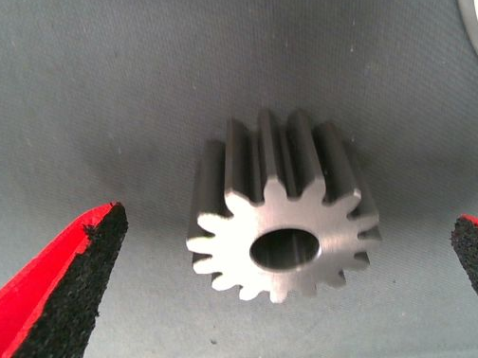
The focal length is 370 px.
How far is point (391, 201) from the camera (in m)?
0.109
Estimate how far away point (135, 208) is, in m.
0.104
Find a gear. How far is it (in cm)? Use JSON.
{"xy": [281, 221], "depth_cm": 7.3}
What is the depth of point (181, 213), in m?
0.107
